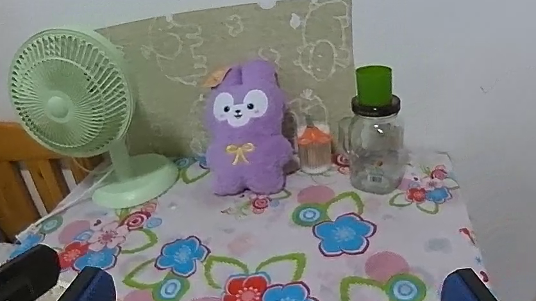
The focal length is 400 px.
Would a hand coming straight in from the left edge of the frame pass the green fan's horizontal position before reaching the purple plush toy's?
=> Yes.
If a visual-servo error is the green fan's pixel position minus the purple plush toy's, does the x part of that error point right or left?
=> Left.
Suppose the wrist-camera picture is spun 180 degrees. Of the green fan or the purple plush toy, which ends up closer to the image's bottom?
=> The green fan.
